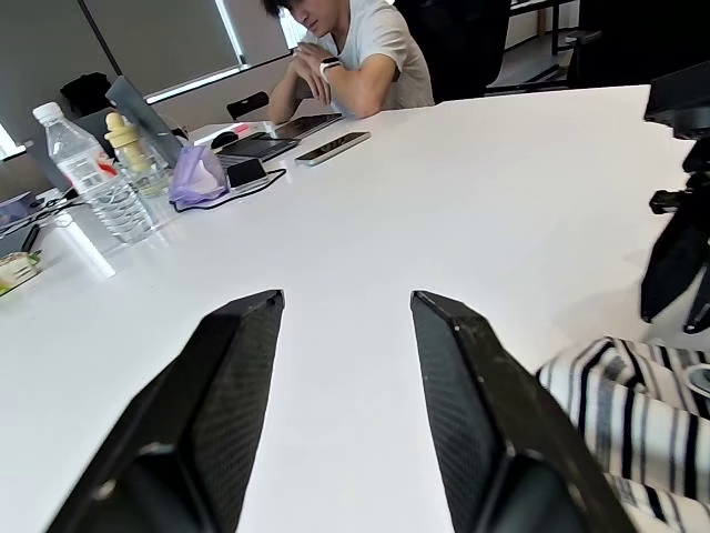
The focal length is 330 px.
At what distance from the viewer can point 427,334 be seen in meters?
0.09

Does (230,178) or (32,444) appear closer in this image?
(32,444)

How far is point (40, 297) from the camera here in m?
0.52

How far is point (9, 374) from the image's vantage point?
14.24 inches

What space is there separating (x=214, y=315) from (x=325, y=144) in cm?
74.7

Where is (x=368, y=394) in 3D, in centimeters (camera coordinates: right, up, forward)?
(0.6, -7.2, 22.1)

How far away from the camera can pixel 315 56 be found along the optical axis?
0.90 m

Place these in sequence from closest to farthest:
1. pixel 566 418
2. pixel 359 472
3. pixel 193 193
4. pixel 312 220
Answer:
pixel 566 418 → pixel 359 472 → pixel 312 220 → pixel 193 193

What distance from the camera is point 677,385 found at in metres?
0.16

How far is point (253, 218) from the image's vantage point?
540mm

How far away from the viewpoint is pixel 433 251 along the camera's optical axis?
330 mm

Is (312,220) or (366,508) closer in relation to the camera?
(366,508)

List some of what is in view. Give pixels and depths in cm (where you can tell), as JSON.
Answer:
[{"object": "water bottle", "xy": [93, 178]}, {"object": "purple pouch", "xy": [200, 178], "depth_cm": 65.6}, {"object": "shirt", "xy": [632, 390], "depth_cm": 15.7}]

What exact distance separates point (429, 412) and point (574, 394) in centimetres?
11.8

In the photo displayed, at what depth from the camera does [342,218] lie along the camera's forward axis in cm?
44.6

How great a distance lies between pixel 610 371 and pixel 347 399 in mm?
147

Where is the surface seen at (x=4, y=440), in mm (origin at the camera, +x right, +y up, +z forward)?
(-305, -133, 282)

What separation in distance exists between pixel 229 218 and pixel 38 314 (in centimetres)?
29.3
